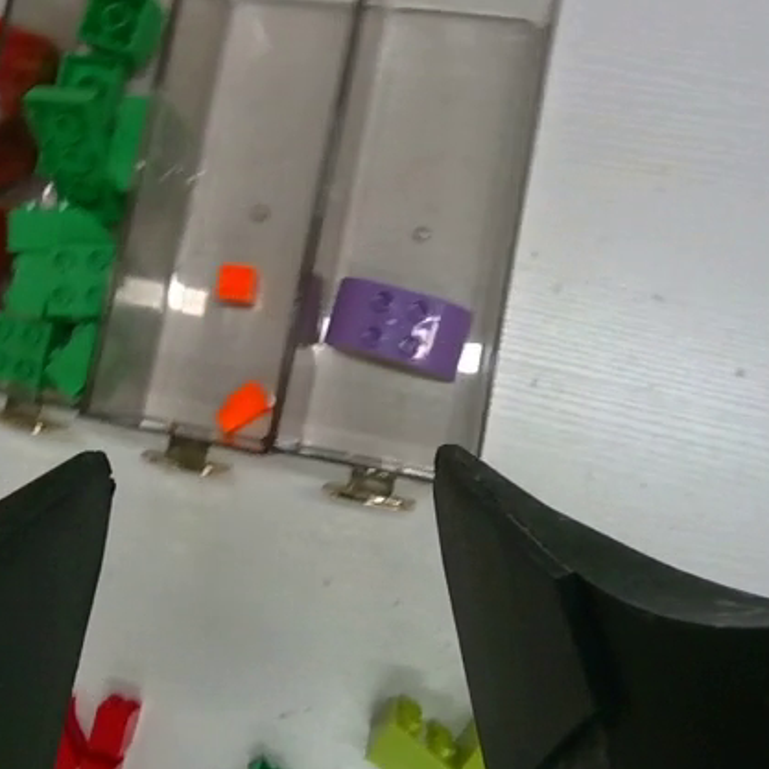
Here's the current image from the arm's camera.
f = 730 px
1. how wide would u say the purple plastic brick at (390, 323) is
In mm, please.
33 mm
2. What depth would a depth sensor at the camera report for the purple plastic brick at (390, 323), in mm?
317 mm
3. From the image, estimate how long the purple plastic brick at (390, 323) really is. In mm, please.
60 mm
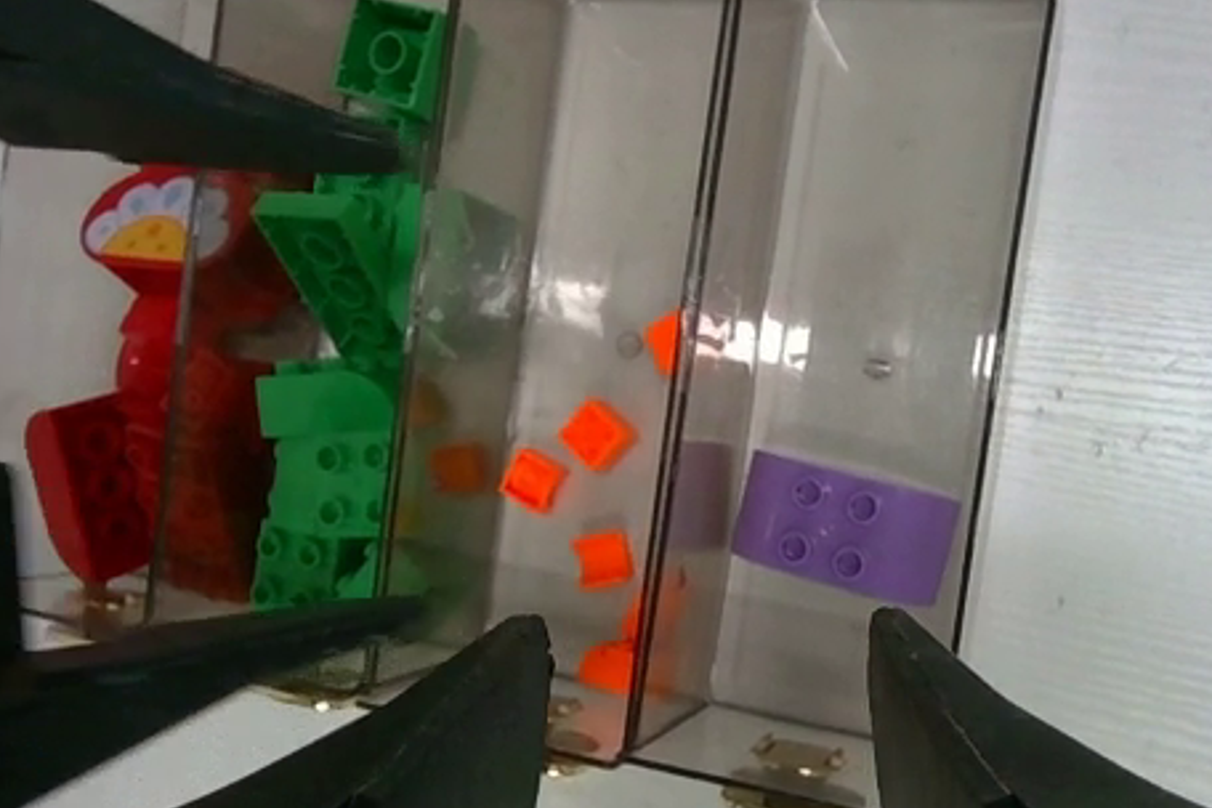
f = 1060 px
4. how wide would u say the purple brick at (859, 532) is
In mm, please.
30 mm
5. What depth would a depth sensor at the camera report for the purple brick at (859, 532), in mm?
289 mm
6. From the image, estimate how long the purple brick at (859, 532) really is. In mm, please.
59 mm
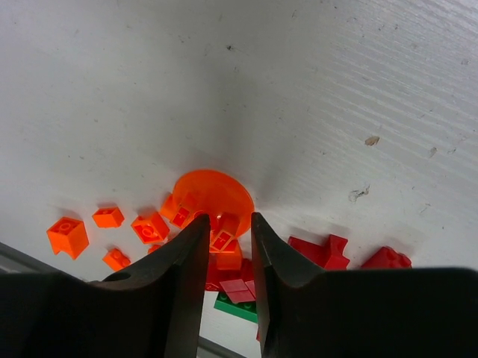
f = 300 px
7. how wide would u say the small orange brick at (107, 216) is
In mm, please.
13 mm
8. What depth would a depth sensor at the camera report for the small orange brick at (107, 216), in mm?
181 mm
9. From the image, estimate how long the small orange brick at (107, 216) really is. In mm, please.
19 mm
